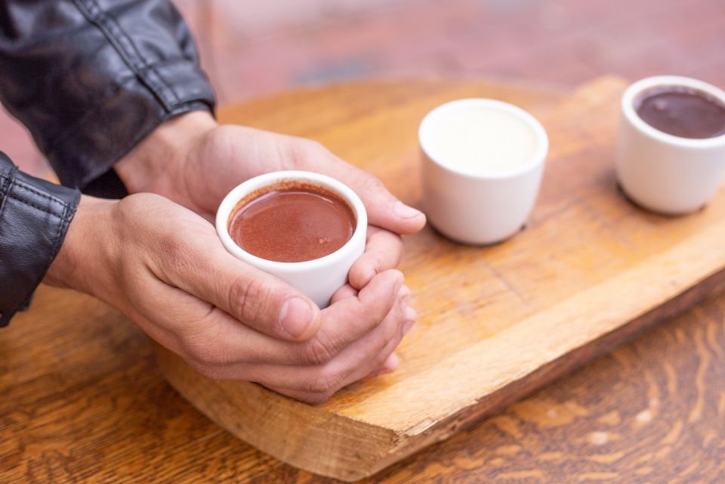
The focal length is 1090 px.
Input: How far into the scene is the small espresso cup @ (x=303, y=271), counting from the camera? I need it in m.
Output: ~0.444 m
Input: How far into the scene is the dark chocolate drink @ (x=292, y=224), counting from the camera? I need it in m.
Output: ~0.473 m
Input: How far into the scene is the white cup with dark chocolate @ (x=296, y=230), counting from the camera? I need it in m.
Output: ~0.470 m
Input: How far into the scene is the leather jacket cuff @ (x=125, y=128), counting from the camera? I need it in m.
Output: ~0.550 m
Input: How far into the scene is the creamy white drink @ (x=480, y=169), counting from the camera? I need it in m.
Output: ~0.526 m
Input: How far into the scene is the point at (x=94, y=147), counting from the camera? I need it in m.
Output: ~0.549 m
